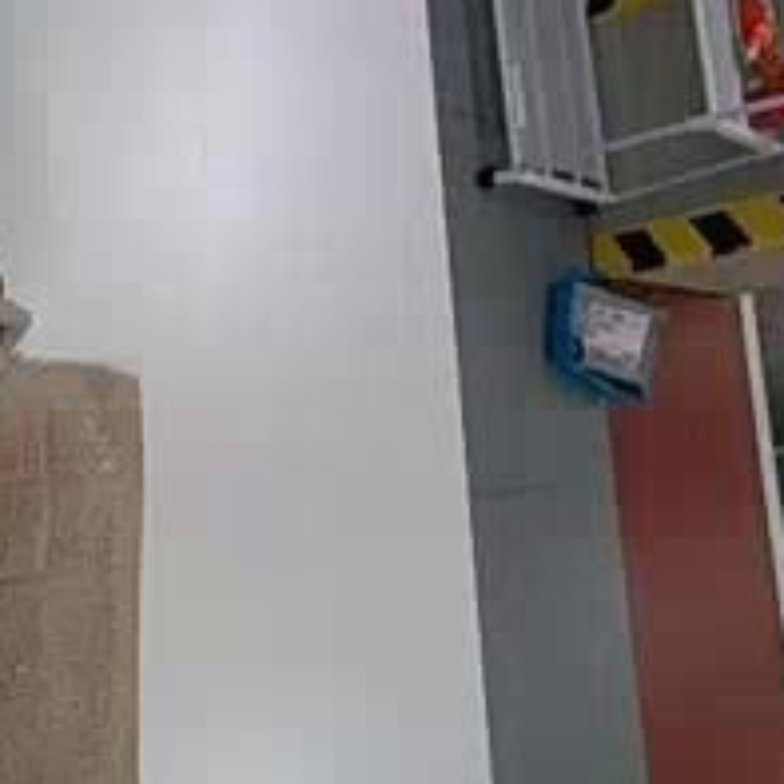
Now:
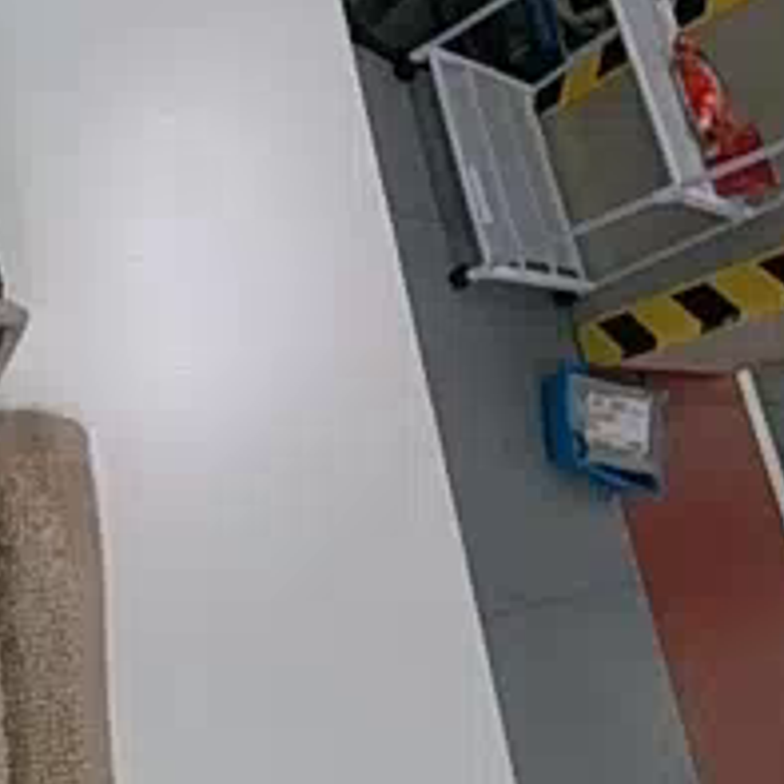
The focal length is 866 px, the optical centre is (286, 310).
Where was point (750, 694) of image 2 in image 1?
[694, 588]
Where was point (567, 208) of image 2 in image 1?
[602, 121]
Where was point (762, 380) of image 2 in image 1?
[763, 305]
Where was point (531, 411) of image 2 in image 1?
[535, 313]
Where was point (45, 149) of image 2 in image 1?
[179, 126]
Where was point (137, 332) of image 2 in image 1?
[238, 280]
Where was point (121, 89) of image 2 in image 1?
[238, 72]
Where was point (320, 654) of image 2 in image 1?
[349, 532]
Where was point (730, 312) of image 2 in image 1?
[742, 241]
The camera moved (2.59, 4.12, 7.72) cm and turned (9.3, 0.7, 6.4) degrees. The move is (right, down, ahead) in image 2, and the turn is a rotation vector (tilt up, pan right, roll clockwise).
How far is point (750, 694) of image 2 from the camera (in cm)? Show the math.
In image 1: (694, 588)
Lens distortion: small
Without the rotation = (694, 588) rotated by (-9.3, -0.7, -6.4) degrees = (745, 699)
Shift in x = 745 - 750 = -5 px, too small to triangulate
Estimated depth ≈ 200.9 cm
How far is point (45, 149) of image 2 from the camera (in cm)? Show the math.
In image 1: (179, 126)
Lens distortion: small
Without the rotation = (179, 126) rotated by (-9.3, -0.7, -6.4) degrees = (159, 282)
Shift in y = 282 - 149 = 133 px
Pixels from centre = 282 - 310 = -28 px
Depth = (focal length × move down - pixels from centre × move ahead) / shift = (866 × 4.12 - (-28) × 7.72) / 133 = (3567.92 - (-216.16)) / 133 = 3784.08 / 133 = 28.5 cm
